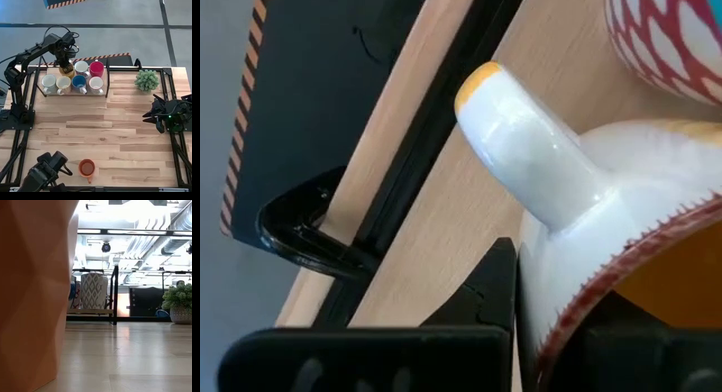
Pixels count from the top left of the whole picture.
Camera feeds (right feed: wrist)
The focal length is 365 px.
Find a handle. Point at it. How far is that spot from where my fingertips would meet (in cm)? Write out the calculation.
Where the fingertips would meet: pixel (526, 256), depth ≈ 11.0 cm
Handle: pixel (523, 145), depth ≈ 6.8 cm
Ahead = object depth - fingertip depth = 6.8 - 11.0 = -4.2 cm
Right of the fingertips ≈ -0.4 cm
Down from the fingertips ≈ -2.8 cm
Total distance = √(ahead² + right² + down²) = √((-4.2)² + (-0.4)² + (-2.8)²) = 5.1 cm
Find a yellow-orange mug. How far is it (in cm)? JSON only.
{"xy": [693, 223], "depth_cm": 5.7}
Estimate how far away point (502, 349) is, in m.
0.035
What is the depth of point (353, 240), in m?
0.218
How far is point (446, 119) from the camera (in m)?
0.179
